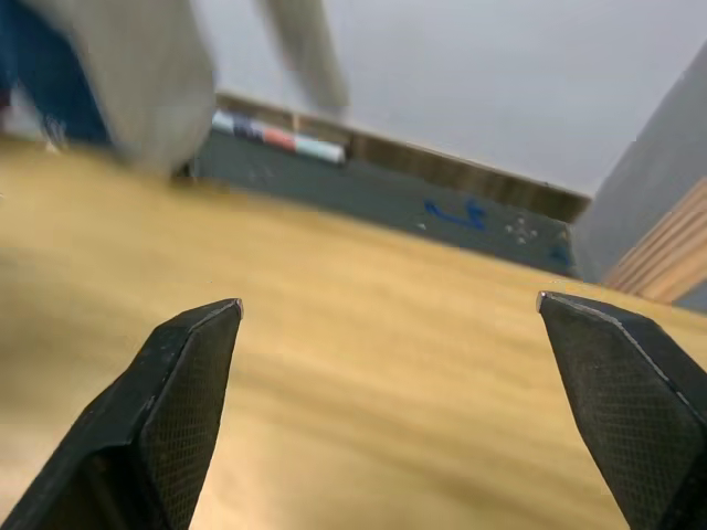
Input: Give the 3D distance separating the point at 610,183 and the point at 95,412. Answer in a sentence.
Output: The estimated distance from the point at 95,412 to the point at 610,183 is 1045mm.
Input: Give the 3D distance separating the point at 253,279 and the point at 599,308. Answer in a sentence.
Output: The estimated distance from the point at 599,308 to the point at 253,279 is 214mm.
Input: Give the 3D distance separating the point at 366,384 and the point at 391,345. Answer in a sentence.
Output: The estimated distance from the point at 391,345 to the point at 366,384 is 26mm.
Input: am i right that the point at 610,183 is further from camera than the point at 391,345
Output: Yes.
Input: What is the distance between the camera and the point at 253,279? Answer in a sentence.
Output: The range from the camera to the point at 253,279 is 268mm.
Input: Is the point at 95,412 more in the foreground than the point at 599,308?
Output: Yes.
